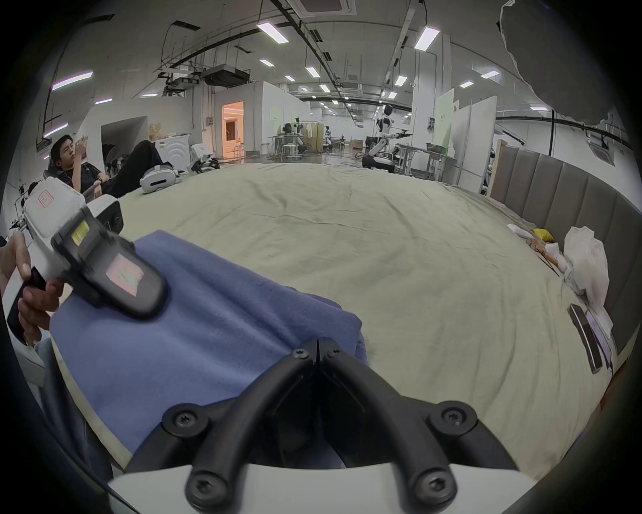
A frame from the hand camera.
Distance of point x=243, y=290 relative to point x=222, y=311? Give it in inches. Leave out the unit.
1.0

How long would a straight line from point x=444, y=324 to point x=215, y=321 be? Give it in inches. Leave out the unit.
7.9

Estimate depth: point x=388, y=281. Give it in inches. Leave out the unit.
7.7

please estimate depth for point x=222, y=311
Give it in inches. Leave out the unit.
5.1

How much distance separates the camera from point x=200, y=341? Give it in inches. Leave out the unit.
4.6

